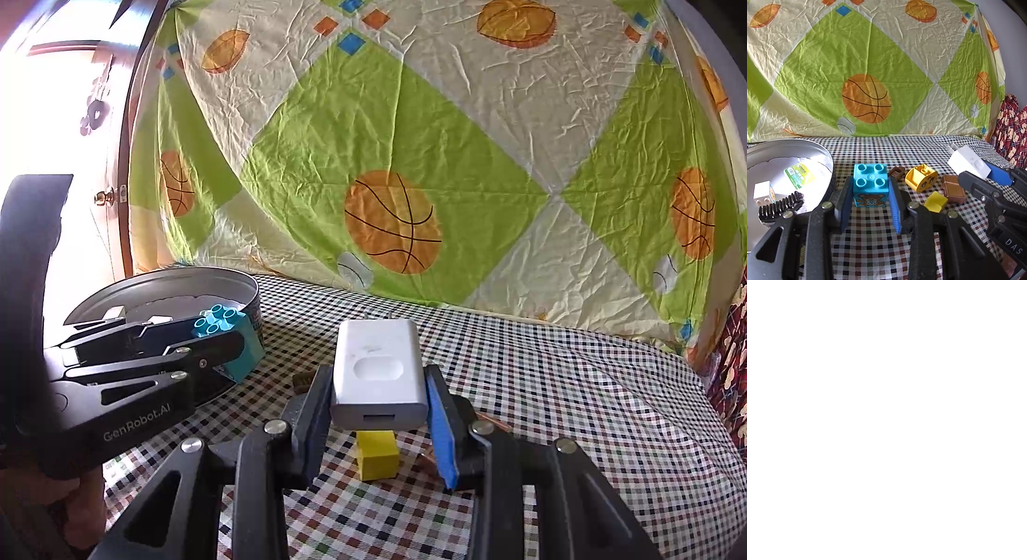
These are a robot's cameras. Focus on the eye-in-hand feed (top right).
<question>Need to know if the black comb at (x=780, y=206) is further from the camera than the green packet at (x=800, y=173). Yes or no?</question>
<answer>no</answer>
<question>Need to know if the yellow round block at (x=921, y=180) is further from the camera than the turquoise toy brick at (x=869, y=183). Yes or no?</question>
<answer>yes</answer>
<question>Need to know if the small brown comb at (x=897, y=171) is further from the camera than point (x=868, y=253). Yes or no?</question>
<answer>yes</answer>
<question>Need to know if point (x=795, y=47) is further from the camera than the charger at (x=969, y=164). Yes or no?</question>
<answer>yes</answer>
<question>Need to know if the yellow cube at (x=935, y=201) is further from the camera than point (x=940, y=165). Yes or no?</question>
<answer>no</answer>
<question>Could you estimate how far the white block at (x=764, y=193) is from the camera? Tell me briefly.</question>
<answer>Measured from the camera, the white block at (x=764, y=193) is 120 mm away.</answer>
